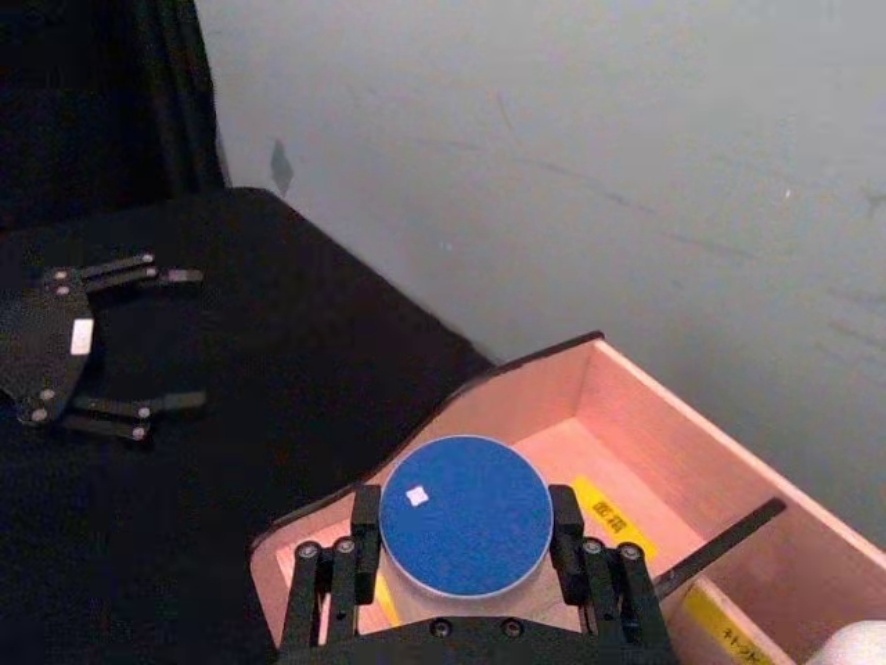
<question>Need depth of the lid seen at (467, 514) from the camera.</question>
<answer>5.7 in.</answer>
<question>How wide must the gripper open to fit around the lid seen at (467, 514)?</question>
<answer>1.8 in.</answer>
